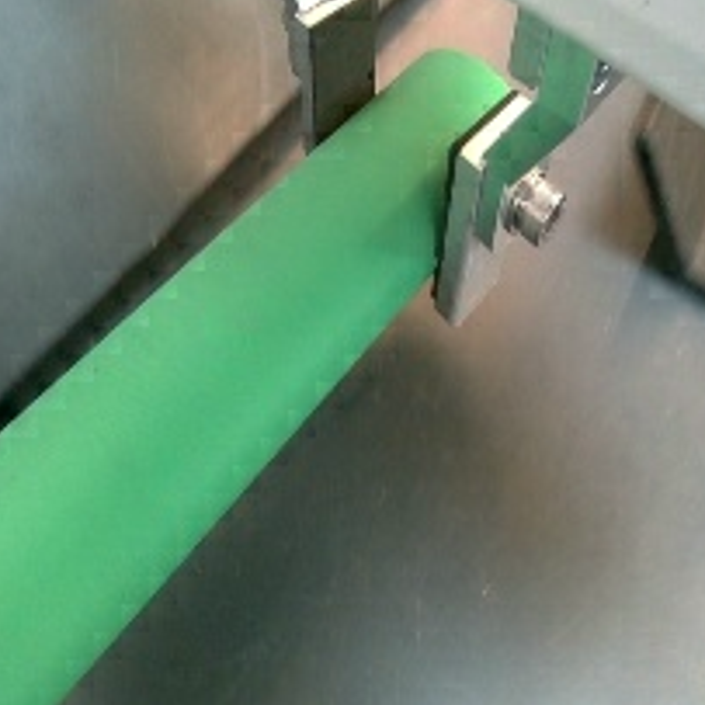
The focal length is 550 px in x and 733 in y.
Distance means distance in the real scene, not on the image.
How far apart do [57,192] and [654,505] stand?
0.187 meters

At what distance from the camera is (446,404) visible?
162mm

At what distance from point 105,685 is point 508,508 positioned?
0.106 m

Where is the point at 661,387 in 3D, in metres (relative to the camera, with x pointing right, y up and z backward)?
(0.093, -0.008, -0.162)

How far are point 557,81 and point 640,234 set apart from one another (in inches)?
4.15

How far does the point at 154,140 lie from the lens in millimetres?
184

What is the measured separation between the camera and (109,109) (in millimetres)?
176

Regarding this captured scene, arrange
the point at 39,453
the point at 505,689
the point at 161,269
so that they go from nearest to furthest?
the point at 39,453
the point at 505,689
the point at 161,269

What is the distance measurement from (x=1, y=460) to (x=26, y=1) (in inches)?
4.66

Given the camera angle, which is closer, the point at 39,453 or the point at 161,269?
the point at 39,453

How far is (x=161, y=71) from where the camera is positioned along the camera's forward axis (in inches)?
7.34

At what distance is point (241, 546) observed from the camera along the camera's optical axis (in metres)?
0.145

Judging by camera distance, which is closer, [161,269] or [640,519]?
[640,519]

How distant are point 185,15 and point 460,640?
0.177 m

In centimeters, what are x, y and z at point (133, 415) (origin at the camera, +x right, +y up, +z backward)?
(-4.3, -0.9, -10.8)

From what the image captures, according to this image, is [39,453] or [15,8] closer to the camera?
[39,453]

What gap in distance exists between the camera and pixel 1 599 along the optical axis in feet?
0.316

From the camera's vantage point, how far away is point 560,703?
12.6 centimetres

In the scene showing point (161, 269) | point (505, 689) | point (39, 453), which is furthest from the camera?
point (161, 269)

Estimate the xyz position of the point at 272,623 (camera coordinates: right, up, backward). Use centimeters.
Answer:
(-2.0, -5.0, -13.6)

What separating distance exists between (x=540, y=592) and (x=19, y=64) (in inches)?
7.37

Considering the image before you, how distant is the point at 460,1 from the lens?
0.861 ft

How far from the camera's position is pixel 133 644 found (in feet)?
0.441
